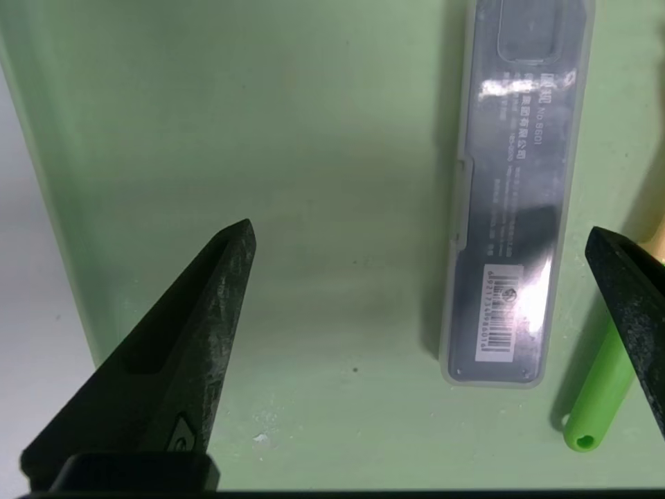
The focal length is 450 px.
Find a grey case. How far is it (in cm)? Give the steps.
Pixel: (517, 207)
Edge pixels: (458, 186), (568, 195)
Span in pixels = √((568 - 458)² + (195 - 186)²) = 110 px
True span ≈ 3.5 cm
Depth = focal length × true span / span in pixels = 450 × 3.5 / 110 = 14.3 cm
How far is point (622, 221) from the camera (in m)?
0.154
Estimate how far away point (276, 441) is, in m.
0.176
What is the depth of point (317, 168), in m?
0.151
